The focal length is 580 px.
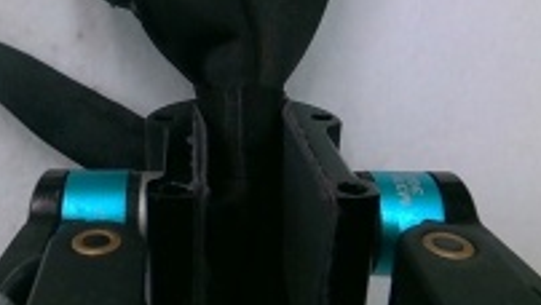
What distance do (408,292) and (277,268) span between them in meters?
0.022

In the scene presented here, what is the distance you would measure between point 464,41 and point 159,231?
0.080 m

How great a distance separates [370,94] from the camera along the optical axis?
0.121 meters

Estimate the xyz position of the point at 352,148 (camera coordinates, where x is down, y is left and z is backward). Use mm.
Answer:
(-1, -16, -120)

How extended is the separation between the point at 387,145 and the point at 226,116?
0.154ft

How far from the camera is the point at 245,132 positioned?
8.4 cm

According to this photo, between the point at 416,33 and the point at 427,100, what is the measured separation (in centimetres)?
1.4

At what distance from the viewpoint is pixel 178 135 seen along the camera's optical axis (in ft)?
0.274

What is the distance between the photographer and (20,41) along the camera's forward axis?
0.111 metres

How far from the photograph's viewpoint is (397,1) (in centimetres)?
12.2

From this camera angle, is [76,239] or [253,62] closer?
[76,239]

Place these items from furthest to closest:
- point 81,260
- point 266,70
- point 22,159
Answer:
point 22,159
point 266,70
point 81,260

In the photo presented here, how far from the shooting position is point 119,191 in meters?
0.074

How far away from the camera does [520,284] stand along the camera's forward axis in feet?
0.223

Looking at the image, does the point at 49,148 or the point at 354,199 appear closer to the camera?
the point at 354,199

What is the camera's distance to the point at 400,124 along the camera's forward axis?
0.121 metres

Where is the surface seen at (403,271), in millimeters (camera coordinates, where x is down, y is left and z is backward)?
(14, -15, -72)

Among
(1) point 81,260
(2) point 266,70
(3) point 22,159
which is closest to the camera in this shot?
(1) point 81,260

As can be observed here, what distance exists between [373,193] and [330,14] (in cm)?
5.9

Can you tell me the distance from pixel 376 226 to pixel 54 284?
0.127 ft

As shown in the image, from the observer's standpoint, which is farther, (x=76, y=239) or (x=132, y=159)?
(x=132, y=159)

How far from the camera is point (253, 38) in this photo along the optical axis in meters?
0.087

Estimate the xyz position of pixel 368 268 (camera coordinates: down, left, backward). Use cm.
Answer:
(1.4, -1.2, -7.5)
